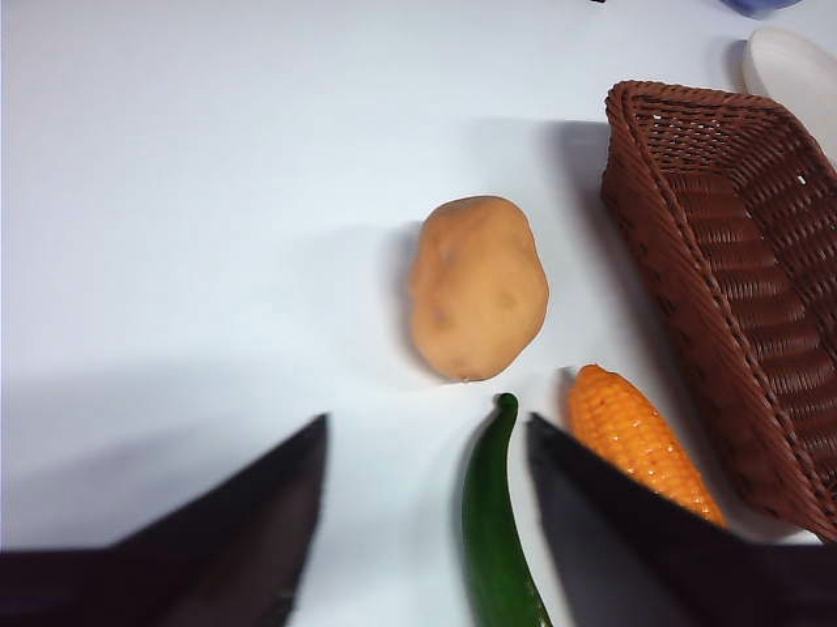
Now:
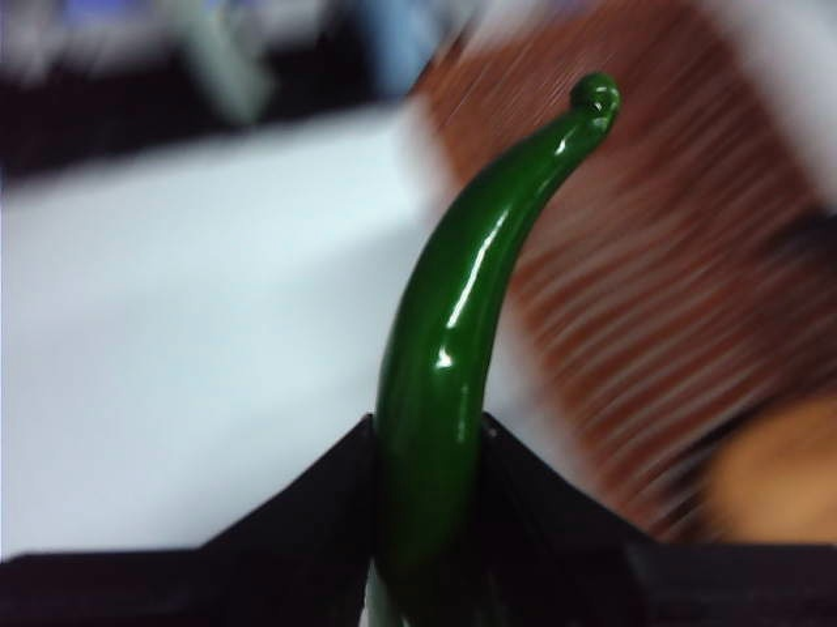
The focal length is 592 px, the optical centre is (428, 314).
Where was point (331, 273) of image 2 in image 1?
[461, 143]
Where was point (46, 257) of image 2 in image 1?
[146, 22]
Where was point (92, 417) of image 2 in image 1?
[193, 216]
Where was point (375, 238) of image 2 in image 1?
[507, 122]
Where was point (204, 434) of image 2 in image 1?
[322, 272]
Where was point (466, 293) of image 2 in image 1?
moved
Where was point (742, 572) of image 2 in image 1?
on the gripper
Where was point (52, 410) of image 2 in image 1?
[146, 195]
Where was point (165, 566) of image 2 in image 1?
on the gripper
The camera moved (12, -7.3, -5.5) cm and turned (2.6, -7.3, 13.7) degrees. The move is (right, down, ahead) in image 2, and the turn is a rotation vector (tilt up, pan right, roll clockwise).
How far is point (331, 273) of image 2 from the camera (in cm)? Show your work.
Same point in image 1: (461, 143)
Lens distortion: small
Corrected for the turn = (461, 143) rotated by (-2.6, 7.3, -13.7) degrees = (497, 158)
Parallax in x = 497 - 331 = 166 px
Pixels from centre = 497 - 428 = 69 px
Depth = (focal length × move right - pixels from centre × move ahead) / parallax = (592 × 12 - 69 × (-5.5)) / 166 = (7104 - (-379.5)) / 166 = 7483.5 / 166 = 45.1 cm
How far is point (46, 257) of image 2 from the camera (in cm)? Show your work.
Same point in image 1: (146, 22)
Lens distortion: small
Corrected for the turn = (146, 22) rotated by (-2.6, 7.3, -13.7) degrees = (185, 130)
Parallax in x = 185 - 46 = 139 px
Pixels from centre = 185 - 428 = -243 px
Depth = (focal length × move right - pixels from centre × move ahead) / parallax = (592 × 12 - (-243) × (-5.5)) / 139 = (7104 - 1336.5) / 139 = 5767.5 / 139 = 41.5 cm
